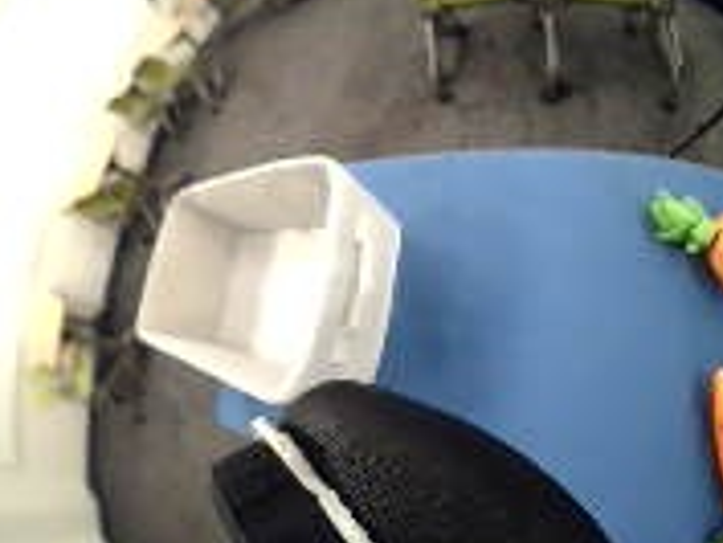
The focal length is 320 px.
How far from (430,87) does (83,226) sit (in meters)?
2.596

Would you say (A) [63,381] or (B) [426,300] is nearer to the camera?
(B) [426,300]

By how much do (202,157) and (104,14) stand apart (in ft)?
6.213

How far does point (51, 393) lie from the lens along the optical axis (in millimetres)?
1440

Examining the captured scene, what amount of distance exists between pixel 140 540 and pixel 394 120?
3000mm

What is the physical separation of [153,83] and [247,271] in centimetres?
242.9

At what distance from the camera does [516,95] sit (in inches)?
47.58

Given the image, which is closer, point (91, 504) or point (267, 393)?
point (267, 393)

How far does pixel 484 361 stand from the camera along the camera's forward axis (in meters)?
0.327

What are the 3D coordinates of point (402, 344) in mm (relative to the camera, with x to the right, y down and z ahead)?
(49, 86, 370)

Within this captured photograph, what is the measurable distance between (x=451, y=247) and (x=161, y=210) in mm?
2281

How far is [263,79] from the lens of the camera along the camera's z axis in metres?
2.045

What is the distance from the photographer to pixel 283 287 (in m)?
0.461

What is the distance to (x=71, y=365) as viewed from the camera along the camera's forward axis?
1564 millimetres

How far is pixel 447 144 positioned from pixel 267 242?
107.1 centimetres

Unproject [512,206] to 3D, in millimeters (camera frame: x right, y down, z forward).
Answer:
(180, -76, 360)

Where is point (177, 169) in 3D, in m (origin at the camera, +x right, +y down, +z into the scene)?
(-1.446, -0.840, 2.193)

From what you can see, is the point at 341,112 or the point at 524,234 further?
the point at 341,112

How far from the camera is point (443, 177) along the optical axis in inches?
16.10

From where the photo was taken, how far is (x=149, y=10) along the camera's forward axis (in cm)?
209.3

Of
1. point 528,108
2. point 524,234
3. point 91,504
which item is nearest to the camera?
point 524,234

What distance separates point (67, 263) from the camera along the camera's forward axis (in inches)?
69.33

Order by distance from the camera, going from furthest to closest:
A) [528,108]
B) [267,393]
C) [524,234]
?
[528,108]
[524,234]
[267,393]
